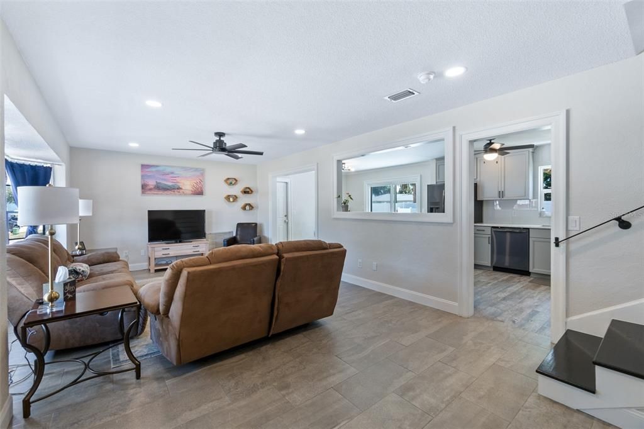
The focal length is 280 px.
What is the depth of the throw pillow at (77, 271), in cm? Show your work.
Endpoints: (67, 270), (90, 270)
Physical size ~ 24.8 cm
Size in pixels = 90 - 67 = 23 px
Distance from the camera = focal length * physical size / size in pixels = 280 * 24.8 / 23 = 301.9 cm
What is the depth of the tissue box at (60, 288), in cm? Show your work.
Endpoints: (42, 290), (76, 289)
Physical size ~ 25.4 cm
Size in pixels = sqrt((76 - 42)**2 + (290 - 289)**2) = 34 px
Distance from the camera = focal length * physical size / size in pixels = 280 * 25.4 / 34 = 209.2 cm
